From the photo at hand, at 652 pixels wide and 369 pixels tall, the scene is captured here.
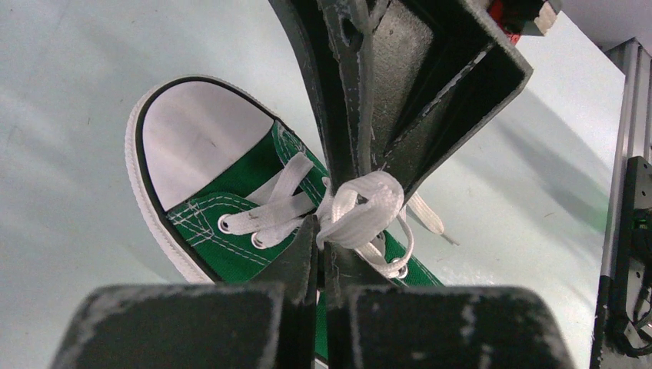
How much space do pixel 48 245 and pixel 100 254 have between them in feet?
0.07

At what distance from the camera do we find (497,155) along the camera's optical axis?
0.30m

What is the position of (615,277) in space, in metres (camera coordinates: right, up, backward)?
(0.280, -0.090, -0.319)

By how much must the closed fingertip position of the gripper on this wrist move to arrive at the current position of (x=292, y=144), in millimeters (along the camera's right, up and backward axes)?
(-16, 38, -21)

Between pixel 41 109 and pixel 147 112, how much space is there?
68mm

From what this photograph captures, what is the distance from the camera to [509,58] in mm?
104

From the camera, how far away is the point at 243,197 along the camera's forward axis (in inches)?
6.09

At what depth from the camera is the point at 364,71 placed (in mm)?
94

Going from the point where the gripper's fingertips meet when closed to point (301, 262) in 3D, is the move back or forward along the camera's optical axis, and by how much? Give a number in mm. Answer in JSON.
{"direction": "back", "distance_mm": 57}

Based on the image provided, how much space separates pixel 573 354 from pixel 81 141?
1.276ft

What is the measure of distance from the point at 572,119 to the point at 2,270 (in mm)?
484

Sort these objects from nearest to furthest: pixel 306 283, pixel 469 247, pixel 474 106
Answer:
pixel 306 283, pixel 474 106, pixel 469 247

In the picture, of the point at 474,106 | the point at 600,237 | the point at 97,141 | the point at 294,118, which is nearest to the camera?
the point at 474,106

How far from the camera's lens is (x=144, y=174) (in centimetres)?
14.7

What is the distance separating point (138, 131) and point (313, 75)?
3.35 inches

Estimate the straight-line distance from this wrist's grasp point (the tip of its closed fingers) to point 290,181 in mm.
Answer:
25

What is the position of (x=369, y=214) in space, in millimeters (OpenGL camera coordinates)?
(13, -9, -106)

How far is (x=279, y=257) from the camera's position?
97 millimetres

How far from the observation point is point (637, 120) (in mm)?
423

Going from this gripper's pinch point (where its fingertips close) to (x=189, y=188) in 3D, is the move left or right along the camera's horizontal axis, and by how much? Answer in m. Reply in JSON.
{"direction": "left", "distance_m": 0.061}

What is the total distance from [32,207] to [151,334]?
17.7 centimetres

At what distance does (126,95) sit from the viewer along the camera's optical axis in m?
0.19

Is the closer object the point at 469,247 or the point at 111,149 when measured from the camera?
the point at 111,149

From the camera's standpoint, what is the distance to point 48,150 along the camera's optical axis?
0.541 feet

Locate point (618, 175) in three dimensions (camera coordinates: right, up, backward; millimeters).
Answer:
(331, 11, -373)

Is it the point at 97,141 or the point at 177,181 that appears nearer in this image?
the point at 177,181

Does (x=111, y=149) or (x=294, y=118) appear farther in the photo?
(x=294, y=118)
